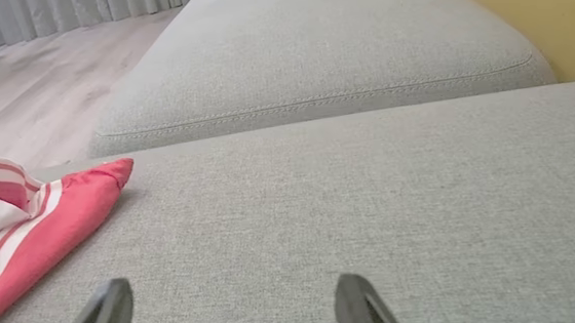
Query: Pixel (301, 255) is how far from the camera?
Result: The depth is 24.6 centimeters.
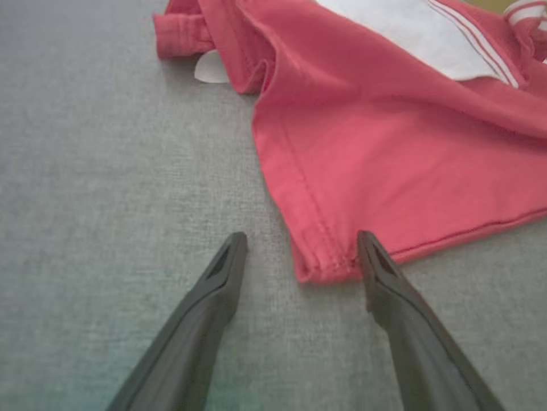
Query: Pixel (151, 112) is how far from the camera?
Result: The depth is 14.1 centimeters.
